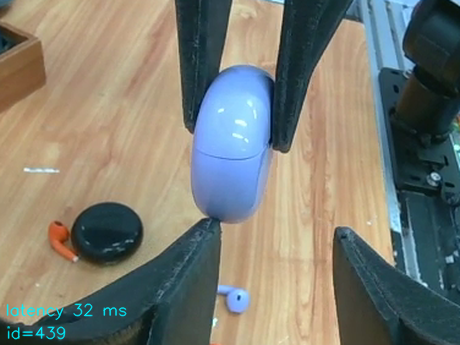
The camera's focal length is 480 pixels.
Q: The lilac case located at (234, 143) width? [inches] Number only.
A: 0.9
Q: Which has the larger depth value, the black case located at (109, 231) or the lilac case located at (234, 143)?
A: black case
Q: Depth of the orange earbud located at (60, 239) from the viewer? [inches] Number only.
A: 13.2
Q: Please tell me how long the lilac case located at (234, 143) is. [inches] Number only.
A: 1.8
